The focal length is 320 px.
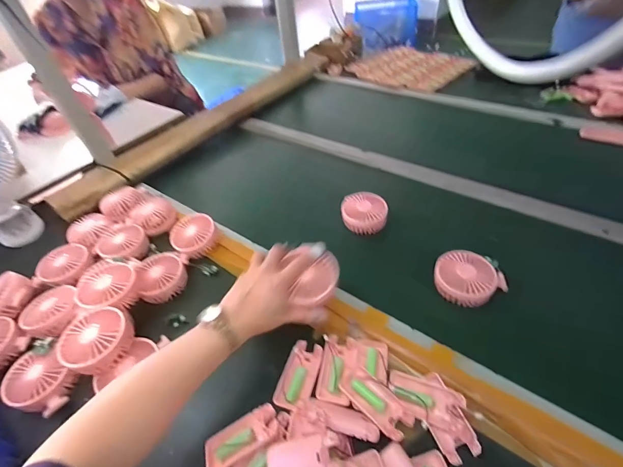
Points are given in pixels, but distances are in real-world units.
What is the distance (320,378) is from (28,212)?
75.4cm

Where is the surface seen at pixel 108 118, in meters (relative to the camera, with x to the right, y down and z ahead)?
(-0.638, -0.361, 1.014)

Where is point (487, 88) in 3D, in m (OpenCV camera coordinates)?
(0.569, -0.469, 1.046)

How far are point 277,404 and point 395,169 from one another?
580mm

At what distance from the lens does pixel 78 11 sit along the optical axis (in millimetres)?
1048

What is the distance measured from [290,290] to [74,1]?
4.059 feet

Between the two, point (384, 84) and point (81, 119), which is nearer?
point (81, 119)

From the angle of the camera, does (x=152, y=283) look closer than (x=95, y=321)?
No

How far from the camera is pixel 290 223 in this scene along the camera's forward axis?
898 mm

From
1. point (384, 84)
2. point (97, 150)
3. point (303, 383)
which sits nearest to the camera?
point (303, 383)

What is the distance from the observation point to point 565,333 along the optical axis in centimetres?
52.5

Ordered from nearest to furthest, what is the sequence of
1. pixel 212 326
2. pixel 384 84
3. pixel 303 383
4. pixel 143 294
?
1. pixel 212 326
2. pixel 303 383
3. pixel 143 294
4. pixel 384 84

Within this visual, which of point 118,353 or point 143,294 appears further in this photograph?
point 143,294

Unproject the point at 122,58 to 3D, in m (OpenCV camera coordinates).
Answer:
(-0.665, -0.615, 1.138)

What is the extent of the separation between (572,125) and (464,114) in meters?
0.270

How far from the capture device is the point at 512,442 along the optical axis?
0.388 m

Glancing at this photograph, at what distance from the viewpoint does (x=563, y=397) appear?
510 mm

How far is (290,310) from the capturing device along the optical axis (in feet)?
1.445

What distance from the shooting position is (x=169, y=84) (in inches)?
47.23

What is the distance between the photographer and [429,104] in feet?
3.504

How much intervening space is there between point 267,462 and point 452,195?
1.829 ft

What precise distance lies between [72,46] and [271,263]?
1.251m

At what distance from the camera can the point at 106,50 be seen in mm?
1129
